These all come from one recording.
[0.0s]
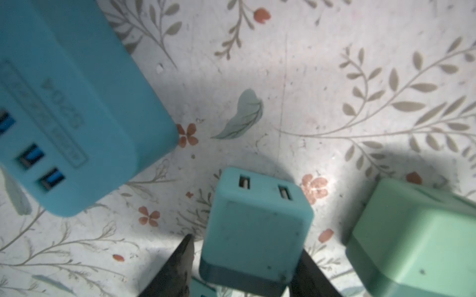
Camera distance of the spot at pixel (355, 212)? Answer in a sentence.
That's 8.8cm.

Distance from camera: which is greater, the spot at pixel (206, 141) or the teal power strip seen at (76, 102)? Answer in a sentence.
That's the spot at pixel (206, 141).

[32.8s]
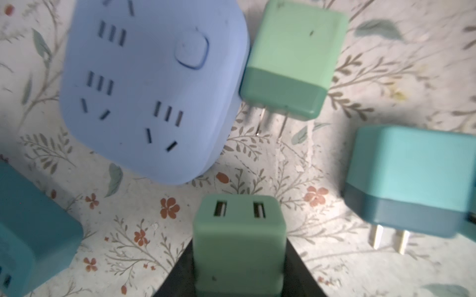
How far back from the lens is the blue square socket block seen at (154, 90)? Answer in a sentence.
It's about 8.6cm away.

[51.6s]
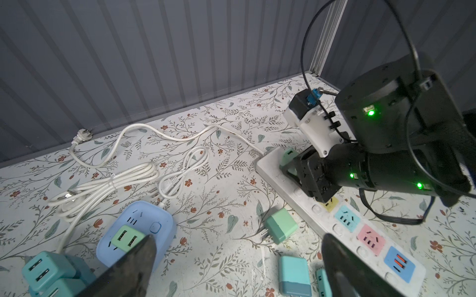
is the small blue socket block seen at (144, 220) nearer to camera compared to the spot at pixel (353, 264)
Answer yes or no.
no

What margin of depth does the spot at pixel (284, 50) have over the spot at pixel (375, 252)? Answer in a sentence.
The spot at pixel (284, 50) is farther by 36.4cm.

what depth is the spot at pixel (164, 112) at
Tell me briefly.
Close to 54.8cm.

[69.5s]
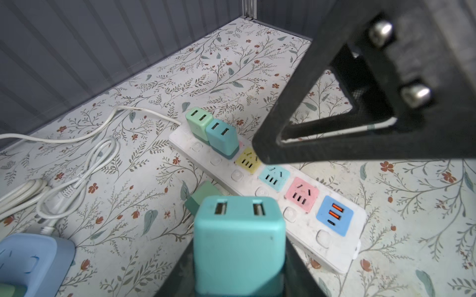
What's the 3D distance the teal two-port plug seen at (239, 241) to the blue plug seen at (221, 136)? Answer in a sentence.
It comes to 16.3cm.

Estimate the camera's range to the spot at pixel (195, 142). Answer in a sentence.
It's about 27.9cm away.

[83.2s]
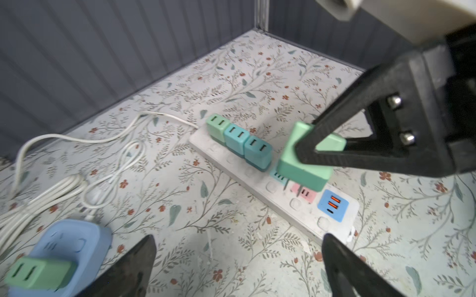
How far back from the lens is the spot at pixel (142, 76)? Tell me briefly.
Estimated at 50.9cm.

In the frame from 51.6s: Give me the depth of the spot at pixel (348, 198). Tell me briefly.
Approximately 35.4cm.

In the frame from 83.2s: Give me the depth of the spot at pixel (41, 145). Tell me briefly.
42.5cm or so.

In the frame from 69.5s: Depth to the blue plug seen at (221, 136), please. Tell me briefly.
Close to 22.2cm.

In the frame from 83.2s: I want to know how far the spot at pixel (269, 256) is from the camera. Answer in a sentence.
Its depth is about 24.0cm.

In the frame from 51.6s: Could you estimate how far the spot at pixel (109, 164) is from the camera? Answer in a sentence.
It's 39.5cm away.

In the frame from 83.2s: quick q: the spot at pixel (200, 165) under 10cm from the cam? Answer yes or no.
no

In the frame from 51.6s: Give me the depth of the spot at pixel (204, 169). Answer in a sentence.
The spot at pixel (204, 169) sits about 39.3cm away.

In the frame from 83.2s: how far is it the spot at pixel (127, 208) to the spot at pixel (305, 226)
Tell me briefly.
Just about 30.0cm.

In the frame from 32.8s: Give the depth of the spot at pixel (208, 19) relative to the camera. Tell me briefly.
7.9cm or so.

